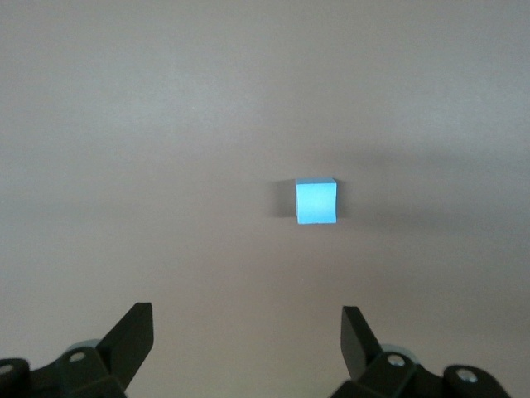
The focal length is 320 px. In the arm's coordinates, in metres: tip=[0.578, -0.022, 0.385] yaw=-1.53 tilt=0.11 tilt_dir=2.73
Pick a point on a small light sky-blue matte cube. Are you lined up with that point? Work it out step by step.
Small light sky-blue matte cube: at (315, 192)
Going straight down, the gripper lands at: (272, 196)
Gap right in the image ≈ 0.067 m
Gap up in the image ≈ 0.015 m
Image right, in the arm's axes = (cos(yaw), sin(yaw)) = (cos(-1.53), sin(-1.53)) = (0.041, -0.999)
Image up, in the arm's axes = (-sin(yaw), cos(yaw)) = (0.999, 0.041)
Move = gap right · image right + gap up · image up = 0.067 · (0.041, -0.999) + 0.015 · (0.999, 0.041) = (0.018, -0.066) m
Target = tip + move = (0.578, -0.022) + (0.018, -0.066) = (0.596, -0.088) m
Distance to move = √(0.018² + (-0.066)²) = 0.068 m
Lined up (within 0.02 m)? 0.068 ≥ 0.02, so no
